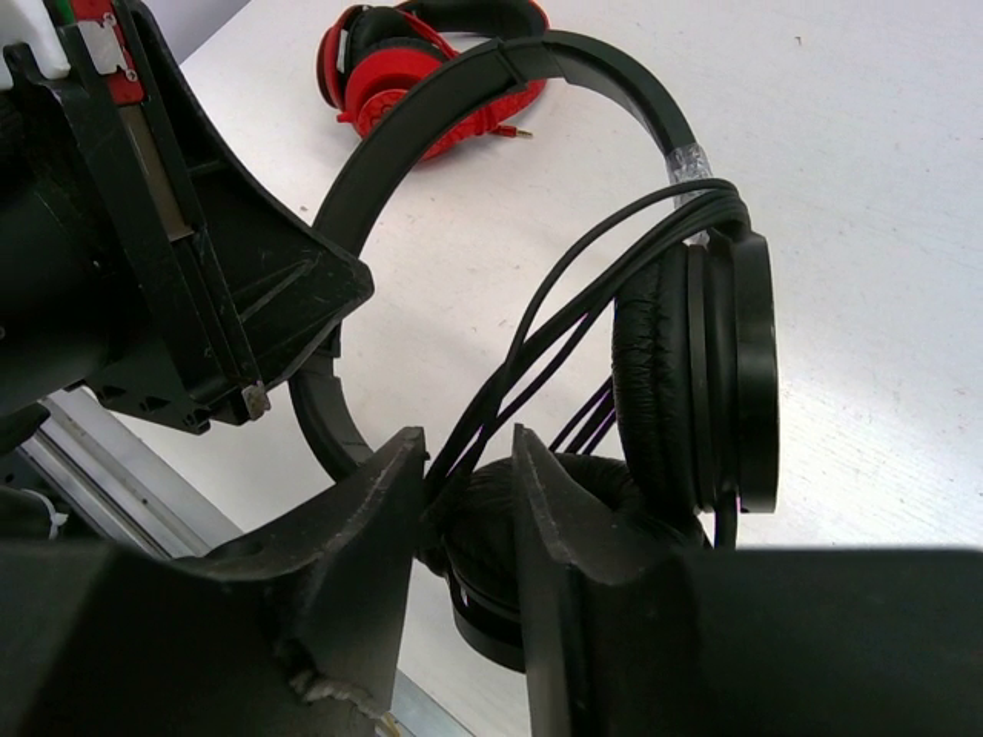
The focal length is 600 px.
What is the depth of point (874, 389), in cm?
34.1
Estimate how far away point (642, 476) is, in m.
0.139
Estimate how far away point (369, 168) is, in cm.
21.4
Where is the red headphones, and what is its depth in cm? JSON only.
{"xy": [377, 52], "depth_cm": 40.9}
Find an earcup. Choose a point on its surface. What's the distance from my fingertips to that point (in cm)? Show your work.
Where the fingertips would meet: pixel (466, 444), depth ~ 14.9 cm
Earcup: pixel (650, 341), depth ~ 13.7 cm
Ahead = object depth - fingertip depth = 13.7 - 14.9 = -1.2 cm
Right of the fingertips ~ 4.2 cm
Down from the fingertips ~ -2.5 cm
Straight-line distance = sqrt(ahead**2 + right**2 + down**2) = sqrt((-1.2)**2 + 4.2**2 + (-2.5)**2) = 5.0 cm
